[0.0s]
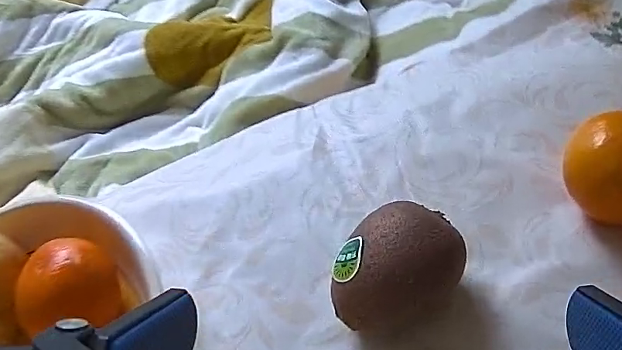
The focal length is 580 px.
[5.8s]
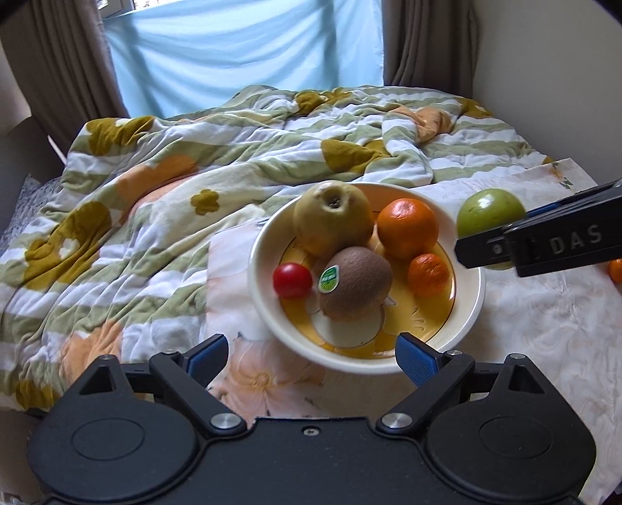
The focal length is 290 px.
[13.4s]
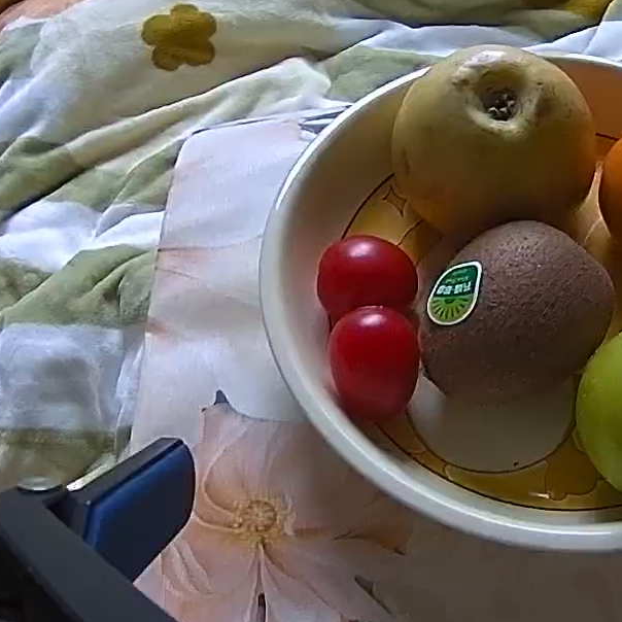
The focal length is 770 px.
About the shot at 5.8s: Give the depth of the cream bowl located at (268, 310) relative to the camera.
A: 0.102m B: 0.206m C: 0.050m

B: 0.206m

